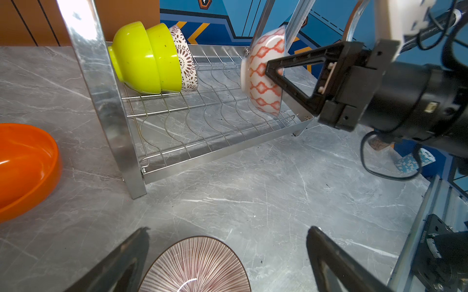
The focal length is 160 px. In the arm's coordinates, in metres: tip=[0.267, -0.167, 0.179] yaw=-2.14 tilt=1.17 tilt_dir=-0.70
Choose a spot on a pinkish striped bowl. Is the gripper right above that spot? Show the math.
Pinkish striped bowl: pixel (197, 265)
Spot straight below the gripper: (196, 260)
Error right in the image ≈ 0.003 m
Error up in the image ≈ -0.004 m
Image right, in the arm's axes = (cos(yaw), sin(yaw)) = (cos(-2.14), sin(-2.14)) = (-0.539, -0.842)
Image up, in the arm's axes = (-sin(yaw), cos(yaw)) = (0.842, -0.539)
Move = error right × image right + error up × image up = 0.003 × (-0.539, -0.842) + (-0.004) × (0.842, -0.539) = (-0.005, 0.000) m
Goal = tip + move = (0.267, -0.167) + (-0.005, 0.000) = (0.262, -0.167) m
Distance to move = √((-0.005)² + 0.000²) = 0.005 m
Lined up (within 0.02 m)? 0.005 < 0.02, so yes
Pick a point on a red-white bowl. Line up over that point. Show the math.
Red-white bowl: pixel (263, 73)
Spot straight below the gripper: (196, 260)
Error right in the image ≈ 0.045 m
Error up in the image ≈ 0.178 m
Image right, in the arm's axes = (cos(yaw), sin(yaw)) = (cos(-2.14), sin(-2.14)) = (-0.539, -0.842)
Image up, in the arm's axes = (-sin(yaw), cos(yaw)) = (0.842, -0.539)
Move = error right × image right + error up × image up = 0.045 × (-0.539, -0.842) + 0.178 × (0.842, -0.539) = (0.126, -0.134) m
Goal = tip + move = (0.267, -0.167) + (0.126, -0.134) = (0.393, -0.301) m
Distance to move = √(0.126² + (-0.134)²) = 0.184 m
Lined up before moving (within 0.02 m)? 0.184 ≥ 0.02, so no
